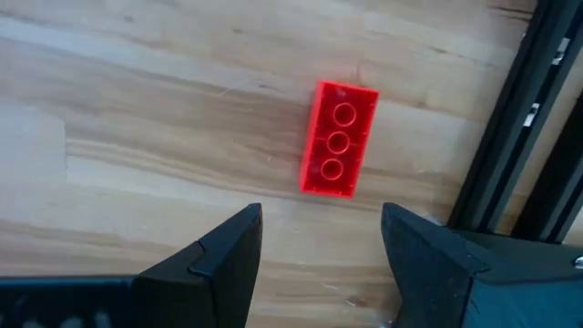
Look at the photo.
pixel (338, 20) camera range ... 17 centimeters
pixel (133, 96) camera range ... 17 centimeters
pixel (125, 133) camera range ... 18 centimeters
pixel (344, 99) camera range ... 16 centimeters
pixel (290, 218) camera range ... 20 centimeters
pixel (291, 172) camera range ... 19 centimeters
